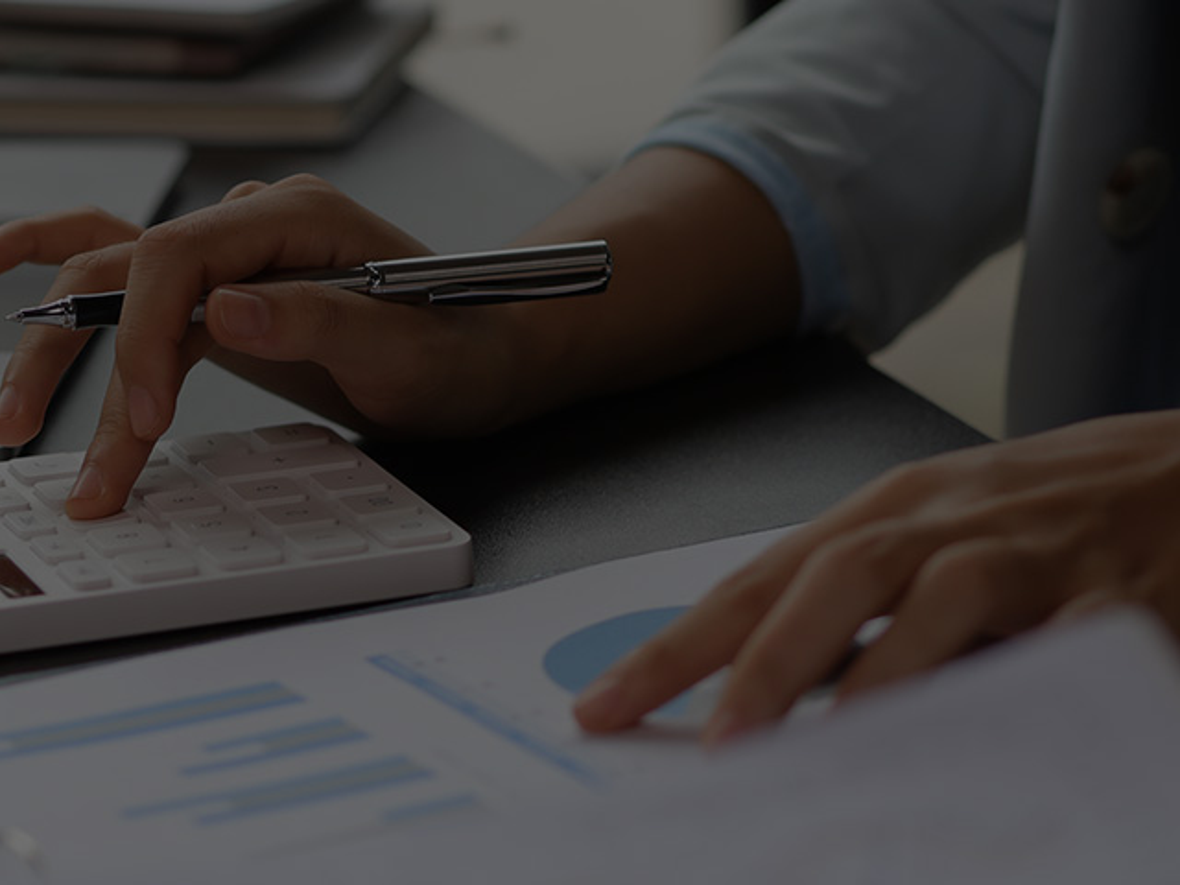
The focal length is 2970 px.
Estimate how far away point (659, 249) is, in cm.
78.0
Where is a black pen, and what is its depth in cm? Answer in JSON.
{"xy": [401, 284], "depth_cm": 70.6}
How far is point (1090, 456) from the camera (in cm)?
61.3
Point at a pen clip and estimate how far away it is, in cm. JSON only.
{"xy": [519, 288], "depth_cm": 70.6}
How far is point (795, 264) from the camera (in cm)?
80.0
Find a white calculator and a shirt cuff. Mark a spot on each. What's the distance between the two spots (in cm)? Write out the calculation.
White calculator: pixel (87, 566), depth ~ 62.8 cm
Shirt cuff: pixel (786, 203), depth ~ 80.5 cm
Difference across the image ~ 20.0 cm
Depth difference = 80.5 - 62.8 = 17.7 cm
Distance = sqrt(difference across the image**2 + depth difference**2) = sqrt(20.0**2 + 17.7**2) = 26.7 cm
